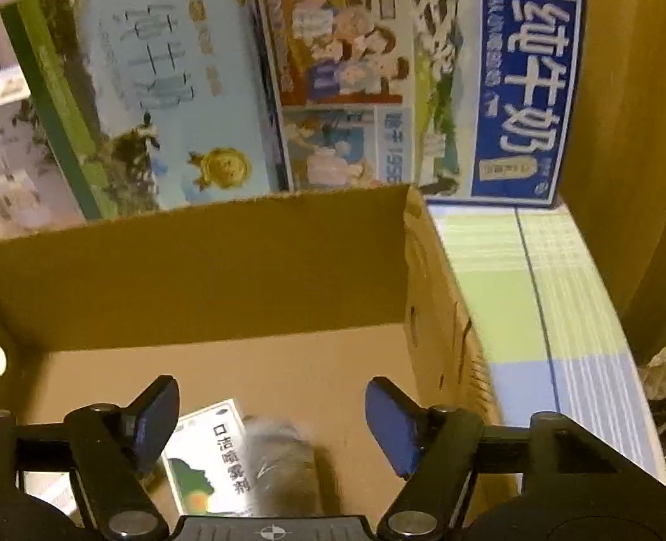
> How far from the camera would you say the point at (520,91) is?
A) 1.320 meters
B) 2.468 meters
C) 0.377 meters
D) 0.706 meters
C
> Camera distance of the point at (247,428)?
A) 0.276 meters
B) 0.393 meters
A
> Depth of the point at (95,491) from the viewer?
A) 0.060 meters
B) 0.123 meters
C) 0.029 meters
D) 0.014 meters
A
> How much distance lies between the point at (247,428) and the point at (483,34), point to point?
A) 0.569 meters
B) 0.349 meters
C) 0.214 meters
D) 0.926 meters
B
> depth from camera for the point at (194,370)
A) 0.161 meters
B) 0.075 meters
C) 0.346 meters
C
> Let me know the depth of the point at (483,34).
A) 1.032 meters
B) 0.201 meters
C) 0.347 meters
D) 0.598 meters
C
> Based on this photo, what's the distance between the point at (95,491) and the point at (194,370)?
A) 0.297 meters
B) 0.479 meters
A
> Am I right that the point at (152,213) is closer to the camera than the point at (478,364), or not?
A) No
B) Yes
A
